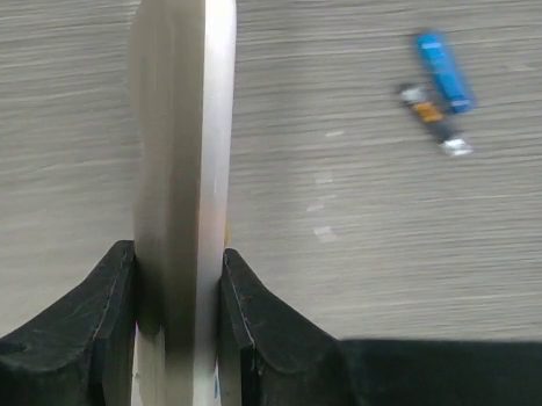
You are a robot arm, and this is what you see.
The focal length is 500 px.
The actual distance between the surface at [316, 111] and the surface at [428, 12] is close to 72 millimetres.
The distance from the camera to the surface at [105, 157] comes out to 245 millimetres.
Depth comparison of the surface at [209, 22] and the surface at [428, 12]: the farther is the surface at [428, 12].
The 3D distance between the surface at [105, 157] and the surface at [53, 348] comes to 187 millimetres.
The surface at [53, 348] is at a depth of 71 millimetres.
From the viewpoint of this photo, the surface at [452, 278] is 280 millimetres away.
